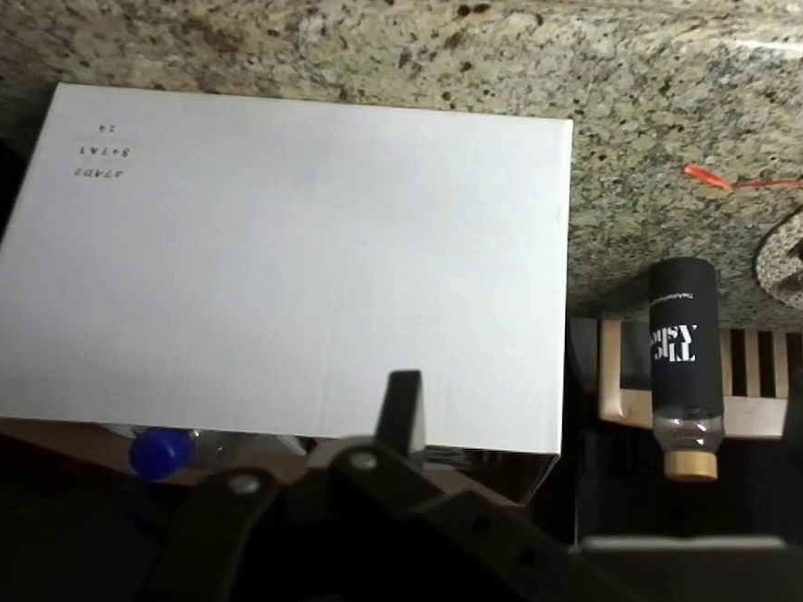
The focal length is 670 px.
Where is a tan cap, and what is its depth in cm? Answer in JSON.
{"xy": [689, 465], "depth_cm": 64.8}
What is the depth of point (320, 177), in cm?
48.2
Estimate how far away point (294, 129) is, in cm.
49.8
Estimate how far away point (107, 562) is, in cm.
365.2
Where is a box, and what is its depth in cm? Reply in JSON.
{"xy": [265, 248], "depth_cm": 45.7}
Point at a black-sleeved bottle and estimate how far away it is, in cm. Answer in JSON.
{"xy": [685, 296], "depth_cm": 71.1}
